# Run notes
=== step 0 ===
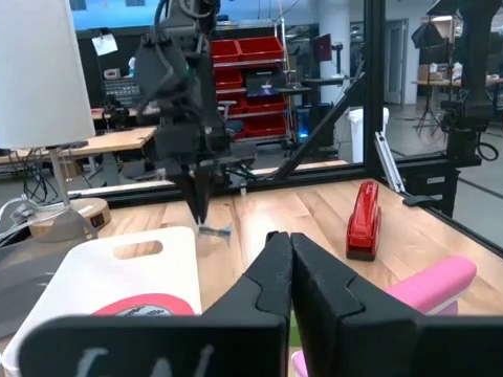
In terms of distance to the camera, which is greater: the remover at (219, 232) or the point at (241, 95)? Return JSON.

{"answer": "point at (241, 95)"}

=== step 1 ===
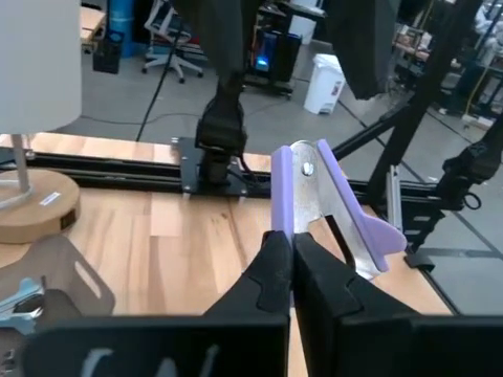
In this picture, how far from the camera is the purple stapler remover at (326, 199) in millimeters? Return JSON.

{"answer_mm": 123}

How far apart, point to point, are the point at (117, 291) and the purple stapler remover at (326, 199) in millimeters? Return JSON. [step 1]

{"answer_mm": 393}

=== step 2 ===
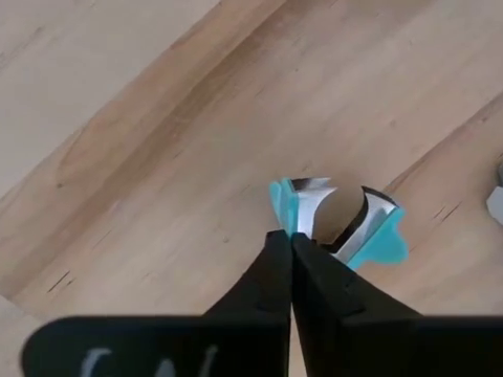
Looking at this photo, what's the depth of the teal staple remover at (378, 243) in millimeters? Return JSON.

{"answer_mm": 123}

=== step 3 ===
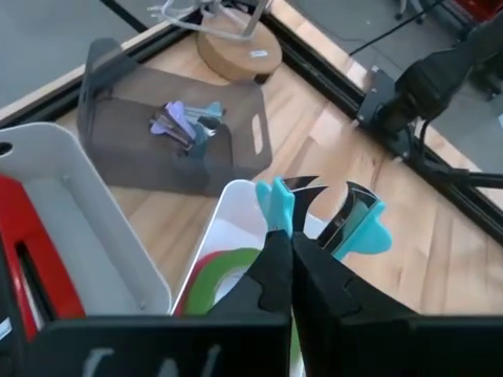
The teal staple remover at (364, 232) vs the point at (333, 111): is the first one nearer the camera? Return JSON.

{"answer": true}

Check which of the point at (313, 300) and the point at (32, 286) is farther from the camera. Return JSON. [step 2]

{"answer": "point at (32, 286)"}

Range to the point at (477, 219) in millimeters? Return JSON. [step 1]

{"answer_mm": 2677}

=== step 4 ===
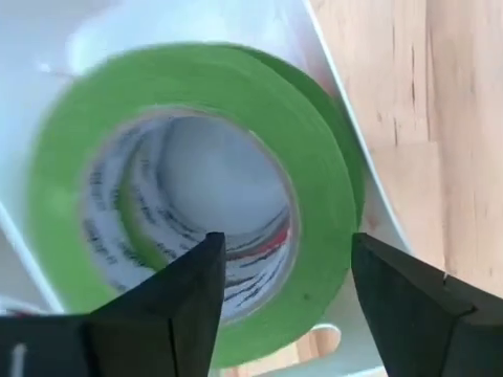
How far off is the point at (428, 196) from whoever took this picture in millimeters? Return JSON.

{"answer_mm": 179}

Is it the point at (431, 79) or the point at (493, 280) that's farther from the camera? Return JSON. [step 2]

{"answer": "point at (493, 280)"}

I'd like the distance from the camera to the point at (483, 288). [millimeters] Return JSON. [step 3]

{"answer_mm": 570}

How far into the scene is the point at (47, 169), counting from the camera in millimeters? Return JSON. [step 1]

{"answer_mm": 558}

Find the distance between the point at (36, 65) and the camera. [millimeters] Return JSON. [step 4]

{"answer_mm": 161}

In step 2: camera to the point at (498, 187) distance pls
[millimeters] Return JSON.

{"answer_mm": 147}

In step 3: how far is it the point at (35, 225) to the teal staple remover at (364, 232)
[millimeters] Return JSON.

{"answer_mm": 276}

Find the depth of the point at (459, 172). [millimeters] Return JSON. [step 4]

{"answer_mm": 174}

